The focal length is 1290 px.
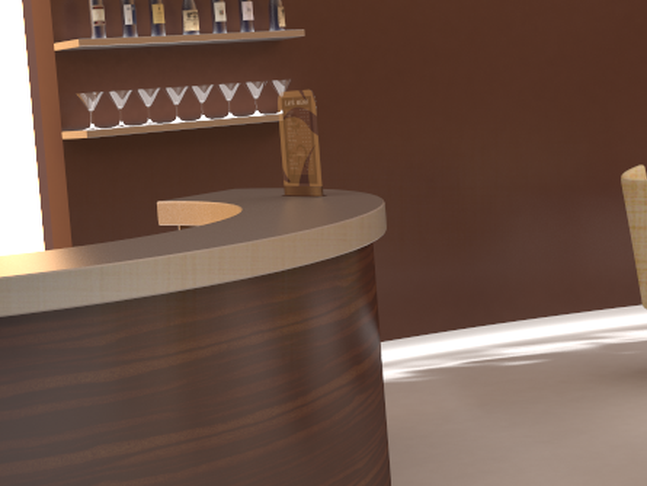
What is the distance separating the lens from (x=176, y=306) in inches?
138

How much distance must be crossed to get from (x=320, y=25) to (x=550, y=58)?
1.43 metres

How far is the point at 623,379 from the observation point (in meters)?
6.32

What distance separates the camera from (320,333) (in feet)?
12.9

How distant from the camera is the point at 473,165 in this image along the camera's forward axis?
24.0ft

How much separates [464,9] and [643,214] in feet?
6.02

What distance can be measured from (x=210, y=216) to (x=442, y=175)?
7.92 ft

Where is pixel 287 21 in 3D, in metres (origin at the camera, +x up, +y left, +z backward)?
(1.18, 0.19, -6.80)

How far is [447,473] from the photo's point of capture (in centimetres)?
503

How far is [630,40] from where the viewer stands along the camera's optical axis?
296 inches

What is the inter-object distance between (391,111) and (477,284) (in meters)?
1.12

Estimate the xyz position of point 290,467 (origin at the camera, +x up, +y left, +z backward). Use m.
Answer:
(-0.65, 0.10, -3.80)

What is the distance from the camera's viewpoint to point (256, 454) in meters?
3.70

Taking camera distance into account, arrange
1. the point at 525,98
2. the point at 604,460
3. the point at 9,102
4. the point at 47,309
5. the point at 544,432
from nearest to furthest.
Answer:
the point at 47,309, the point at 604,460, the point at 544,432, the point at 9,102, the point at 525,98

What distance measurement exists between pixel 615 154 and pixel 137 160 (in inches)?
114

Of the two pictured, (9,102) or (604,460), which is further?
(9,102)

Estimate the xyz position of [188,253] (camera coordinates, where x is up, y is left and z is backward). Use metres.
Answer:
(-0.03, 0.36, -3.46)

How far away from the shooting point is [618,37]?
295 inches

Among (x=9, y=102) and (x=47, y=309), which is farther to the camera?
(x=9, y=102)

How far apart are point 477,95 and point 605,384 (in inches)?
75.3

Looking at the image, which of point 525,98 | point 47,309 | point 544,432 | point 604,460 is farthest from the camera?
point 525,98

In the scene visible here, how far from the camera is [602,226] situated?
7.59 m

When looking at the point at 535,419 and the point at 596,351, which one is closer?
the point at 535,419
